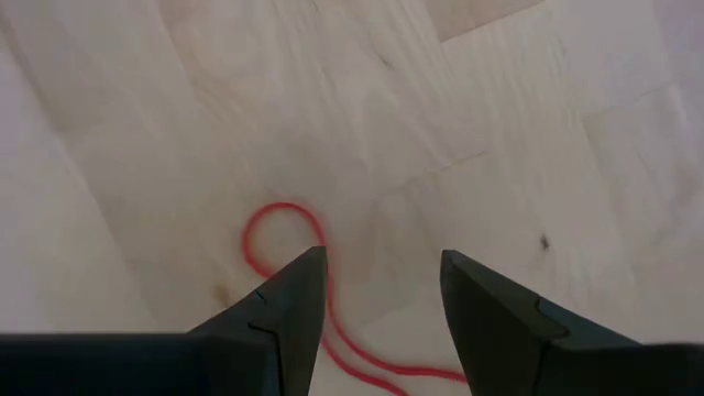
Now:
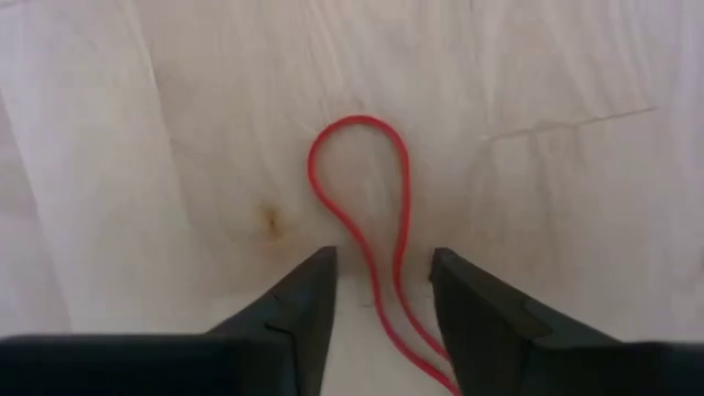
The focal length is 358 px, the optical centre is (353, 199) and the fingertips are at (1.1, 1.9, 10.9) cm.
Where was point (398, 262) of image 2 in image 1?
[330, 305]
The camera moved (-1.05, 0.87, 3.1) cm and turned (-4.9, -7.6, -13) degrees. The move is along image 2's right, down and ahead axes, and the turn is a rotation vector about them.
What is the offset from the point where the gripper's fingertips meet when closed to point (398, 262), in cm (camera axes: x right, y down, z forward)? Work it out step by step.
Match in image 1: (330, 305)
Lens distortion: small
Without the rotation = (330, 305) rotated by (4.9, 7.6, 13) degrees = (358, 270)
Parallax in x = 358 - 398 = -40 px
Pixels from centre = 358 - 353 = 5 px
Depth = (focal length * move right - pixels from centre * move ahead) / parallax = (358 * (-1.05) - 5 * 3.1) / (-40) = (-375.9 - 15.5) / (-40) = -391.4 / (-40) = 9.8 cm
Right of the camera = (x - centre x) * depth / focal length = (398 - 353) * 9.8 / 358 = 1.2 cm
Down from the camera = (y - centre y) * depth / focal length = (262 - 199) * 9.8 / 358 = 1.7 cm
Offset = (right, down, depth) - fingertips = (1.2, 1.7, 9.8) - (1.1, 1.9, 10.9) = (0.1, -0.2, -1.1) cm
If I closed now, would that point be between the fingertips? yes
